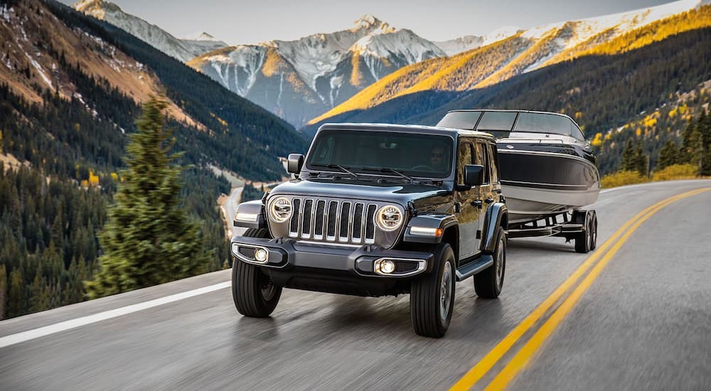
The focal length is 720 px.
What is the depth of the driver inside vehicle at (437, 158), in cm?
728.5
